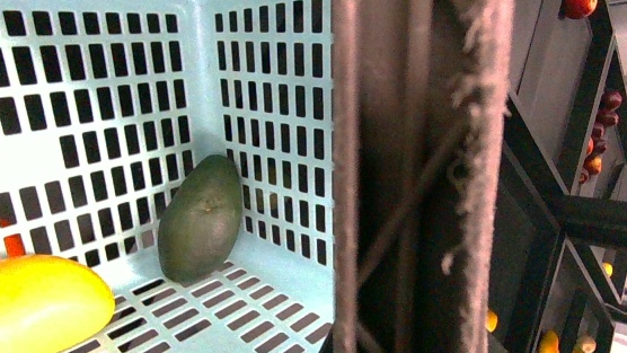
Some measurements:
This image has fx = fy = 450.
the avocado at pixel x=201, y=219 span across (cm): 5.6
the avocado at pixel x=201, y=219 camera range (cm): 32.8
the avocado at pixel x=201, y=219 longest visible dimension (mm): 94
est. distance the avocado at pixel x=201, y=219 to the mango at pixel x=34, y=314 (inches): 4.6
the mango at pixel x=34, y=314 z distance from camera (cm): 23.9
